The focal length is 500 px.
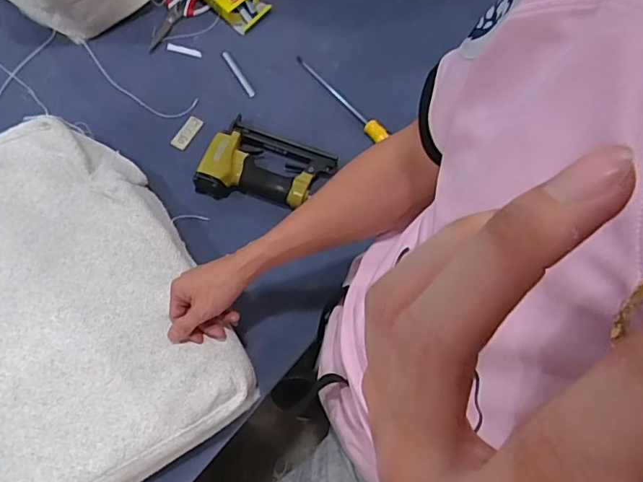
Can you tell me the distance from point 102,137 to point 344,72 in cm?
41.8

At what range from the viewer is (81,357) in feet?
1.91

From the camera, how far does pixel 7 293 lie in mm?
594

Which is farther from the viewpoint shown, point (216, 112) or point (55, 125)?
point (216, 112)

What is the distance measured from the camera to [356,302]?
1.689ft

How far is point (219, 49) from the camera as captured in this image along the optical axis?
33.36 inches

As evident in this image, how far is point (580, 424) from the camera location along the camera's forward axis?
0.314ft

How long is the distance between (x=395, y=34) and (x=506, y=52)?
67.6 cm

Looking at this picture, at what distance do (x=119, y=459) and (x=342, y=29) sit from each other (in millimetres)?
760

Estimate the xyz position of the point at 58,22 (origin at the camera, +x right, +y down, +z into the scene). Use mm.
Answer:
(-463, -384, 822)

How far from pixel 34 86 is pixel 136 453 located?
62.4 cm

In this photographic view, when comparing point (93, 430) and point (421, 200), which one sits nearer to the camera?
point (421, 200)

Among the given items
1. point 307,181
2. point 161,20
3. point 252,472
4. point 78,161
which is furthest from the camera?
point 252,472

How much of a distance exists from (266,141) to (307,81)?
0.14 meters

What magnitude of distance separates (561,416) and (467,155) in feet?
0.72

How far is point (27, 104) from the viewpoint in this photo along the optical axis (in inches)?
30.82

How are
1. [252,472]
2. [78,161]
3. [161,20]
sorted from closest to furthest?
[78,161], [161,20], [252,472]

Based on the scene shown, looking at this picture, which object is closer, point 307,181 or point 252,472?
point 307,181

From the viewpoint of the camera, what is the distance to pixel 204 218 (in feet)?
2.46

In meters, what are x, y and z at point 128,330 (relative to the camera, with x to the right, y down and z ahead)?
(-0.246, 0.114, 0.600)

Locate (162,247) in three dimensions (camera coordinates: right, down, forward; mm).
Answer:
(-216, 9, 644)

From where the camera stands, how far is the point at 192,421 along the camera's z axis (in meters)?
0.57

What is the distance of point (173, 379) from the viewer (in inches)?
23.12
